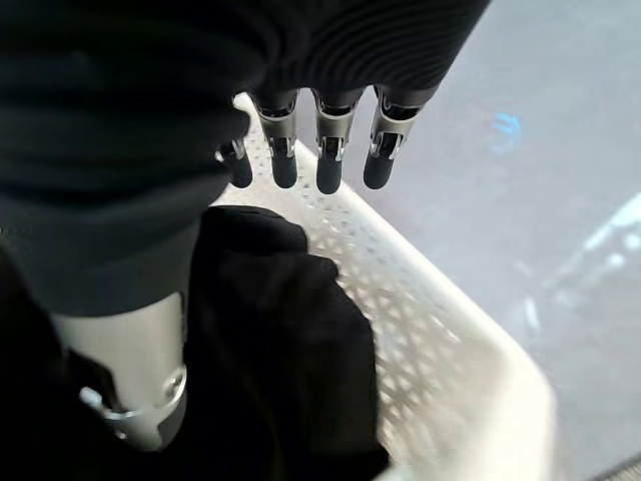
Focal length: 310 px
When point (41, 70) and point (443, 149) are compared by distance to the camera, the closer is point (41, 70).
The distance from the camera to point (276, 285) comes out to 0.170m.
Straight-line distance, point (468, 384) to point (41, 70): 0.250m.
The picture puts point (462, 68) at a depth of 0.472m.
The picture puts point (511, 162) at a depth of 0.455m.
